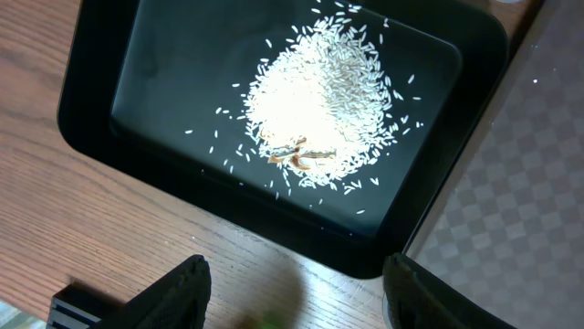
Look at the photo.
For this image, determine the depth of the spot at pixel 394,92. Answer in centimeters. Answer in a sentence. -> The spot at pixel 394,92 is at a depth of 22 cm.
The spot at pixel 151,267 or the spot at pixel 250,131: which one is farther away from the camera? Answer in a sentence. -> Of the spot at pixel 151,267 and the spot at pixel 250,131, the one with the larger depth is the spot at pixel 151,267.
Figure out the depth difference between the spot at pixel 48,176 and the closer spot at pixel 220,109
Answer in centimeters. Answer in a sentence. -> Depth-wise, the spot at pixel 48,176 exceeds the spot at pixel 220,109 by 4 cm.
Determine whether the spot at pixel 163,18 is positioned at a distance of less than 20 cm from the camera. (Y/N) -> N
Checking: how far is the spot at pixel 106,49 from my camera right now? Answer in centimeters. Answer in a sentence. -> The estimated depth of the spot at pixel 106,49 from the camera is 23 cm.
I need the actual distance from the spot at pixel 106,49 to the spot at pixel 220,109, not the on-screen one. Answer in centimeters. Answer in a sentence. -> A string stretched from the spot at pixel 106,49 to the spot at pixel 220,109 would measure 10 cm.
